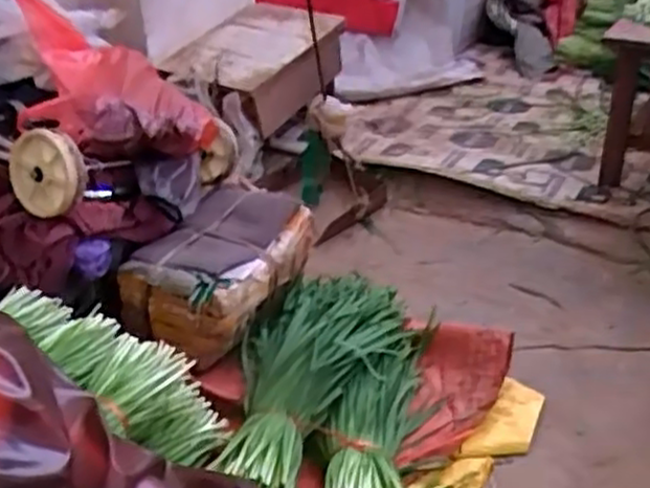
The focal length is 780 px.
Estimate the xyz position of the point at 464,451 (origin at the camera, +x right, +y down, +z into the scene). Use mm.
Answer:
(212, 317, 1197)

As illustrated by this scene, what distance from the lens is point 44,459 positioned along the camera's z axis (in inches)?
12.84

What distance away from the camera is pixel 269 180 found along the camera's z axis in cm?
186.6

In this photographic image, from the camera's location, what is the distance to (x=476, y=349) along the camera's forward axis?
4.379 ft

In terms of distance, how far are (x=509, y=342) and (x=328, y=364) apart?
0.33m

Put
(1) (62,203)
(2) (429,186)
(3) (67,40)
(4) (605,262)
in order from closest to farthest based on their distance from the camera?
(1) (62,203) → (3) (67,40) → (4) (605,262) → (2) (429,186)

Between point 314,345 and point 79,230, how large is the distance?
0.41 metres

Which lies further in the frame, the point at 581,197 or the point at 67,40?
the point at 581,197

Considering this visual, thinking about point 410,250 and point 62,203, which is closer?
point 62,203

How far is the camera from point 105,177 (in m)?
1.28

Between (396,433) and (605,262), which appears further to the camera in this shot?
(605,262)

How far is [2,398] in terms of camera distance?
0.32 meters

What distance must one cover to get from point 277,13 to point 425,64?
746 mm

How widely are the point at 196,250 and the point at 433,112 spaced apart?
1262 millimetres

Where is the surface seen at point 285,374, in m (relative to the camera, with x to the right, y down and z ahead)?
(-0.061, 0.199, 1.200)

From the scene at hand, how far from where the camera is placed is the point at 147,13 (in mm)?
1680

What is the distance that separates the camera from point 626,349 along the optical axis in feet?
4.75

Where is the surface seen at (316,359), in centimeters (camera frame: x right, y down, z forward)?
(-1.3, 17.9, 121.5)

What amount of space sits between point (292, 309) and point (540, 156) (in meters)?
1.07

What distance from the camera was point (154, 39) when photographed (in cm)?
172.6

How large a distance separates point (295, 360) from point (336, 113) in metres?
0.67

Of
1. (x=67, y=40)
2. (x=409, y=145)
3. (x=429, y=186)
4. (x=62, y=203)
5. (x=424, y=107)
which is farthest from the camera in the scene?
(x=424, y=107)

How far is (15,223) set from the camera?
3.971 feet
